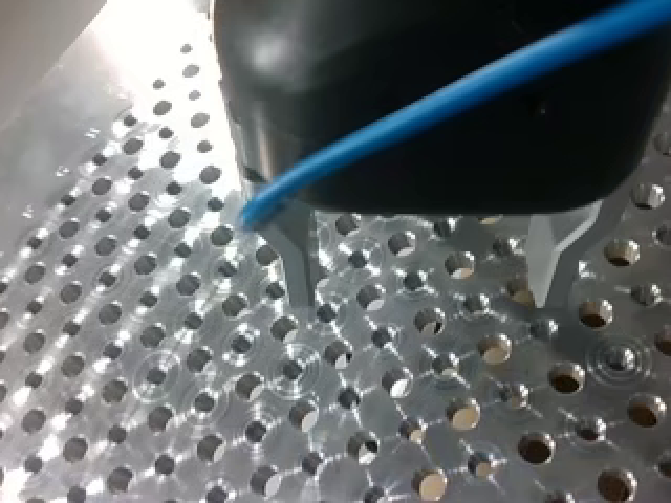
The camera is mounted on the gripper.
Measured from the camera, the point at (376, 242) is 7.9 in away.
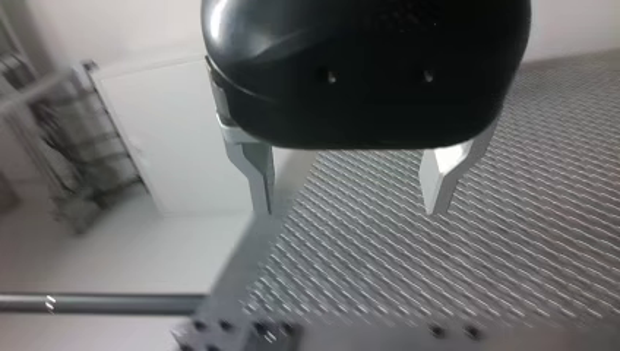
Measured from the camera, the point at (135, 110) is 68.7 in away.
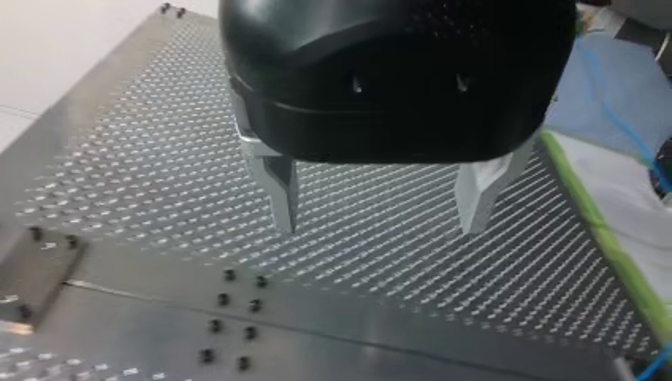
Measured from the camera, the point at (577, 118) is 48.5 in away.
